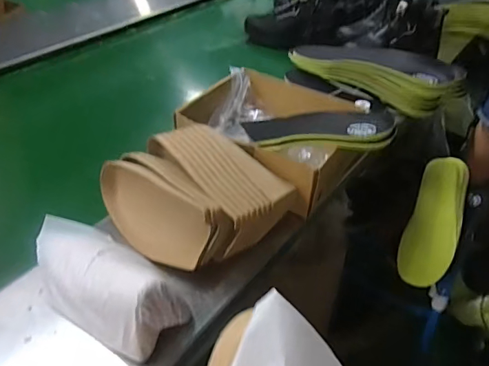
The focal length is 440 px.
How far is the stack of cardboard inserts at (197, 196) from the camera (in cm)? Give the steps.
Edges: (122, 235), (259, 162)
Actual size ≈ 22.8 cm
Apparent size = sqrt((259 - 122)^2 + (235 - 162)^2) = 155 px
Depth = focal length * actual size / apparent size = 440 * 22.8 / 155 = 64.7 cm
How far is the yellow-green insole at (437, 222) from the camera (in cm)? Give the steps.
Edges: (457, 158), (414, 286)
Actual size ≈ 29.1 cm
Apparent size = sqrt((457 - 414)^2 + (286 - 158)^2) = 135 px
Depth = focal length * actual size / apparent size = 440 * 29.1 / 135 = 94.8 cm
